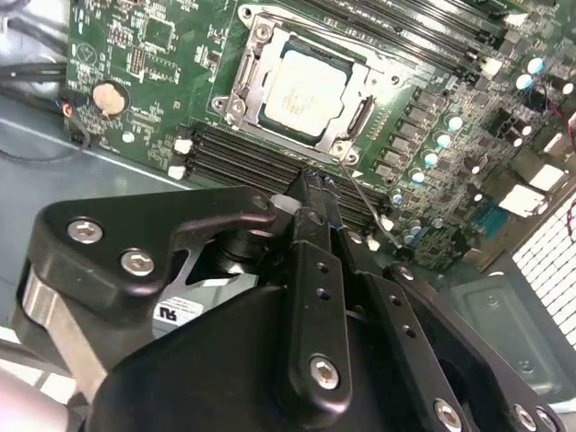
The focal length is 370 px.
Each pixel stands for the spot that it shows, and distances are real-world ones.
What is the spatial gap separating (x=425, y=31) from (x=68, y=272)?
0.688ft

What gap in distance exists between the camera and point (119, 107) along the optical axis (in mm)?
232

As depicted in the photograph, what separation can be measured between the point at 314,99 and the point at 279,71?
26 millimetres

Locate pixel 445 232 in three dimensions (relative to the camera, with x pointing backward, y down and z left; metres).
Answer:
(-0.276, 0.013, -0.119)

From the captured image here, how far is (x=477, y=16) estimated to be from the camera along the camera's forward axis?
193mm

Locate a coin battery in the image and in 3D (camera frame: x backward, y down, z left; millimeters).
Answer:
[108, 97], at (-228, -75, 114)

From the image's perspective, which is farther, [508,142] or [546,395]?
[508,142]

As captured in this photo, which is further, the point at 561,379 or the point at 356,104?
the point at 356,104

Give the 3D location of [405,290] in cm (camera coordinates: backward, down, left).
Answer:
(-10.9, 2.2, -3.5)

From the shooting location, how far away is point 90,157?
246mm

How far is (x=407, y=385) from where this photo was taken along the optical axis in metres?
0.069

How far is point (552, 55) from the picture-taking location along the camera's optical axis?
0.204 m

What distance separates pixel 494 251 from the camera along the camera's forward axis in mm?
251

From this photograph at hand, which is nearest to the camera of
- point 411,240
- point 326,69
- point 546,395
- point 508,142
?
point 546,395

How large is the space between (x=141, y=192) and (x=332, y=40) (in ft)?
0.500

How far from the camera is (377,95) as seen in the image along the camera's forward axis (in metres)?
0.220

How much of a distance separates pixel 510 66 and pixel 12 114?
32.0 centimetres

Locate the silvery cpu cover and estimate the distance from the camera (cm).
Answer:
[244,77], 21.6 cm

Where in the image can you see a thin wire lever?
[373, 212]

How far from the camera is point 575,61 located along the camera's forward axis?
0.205m
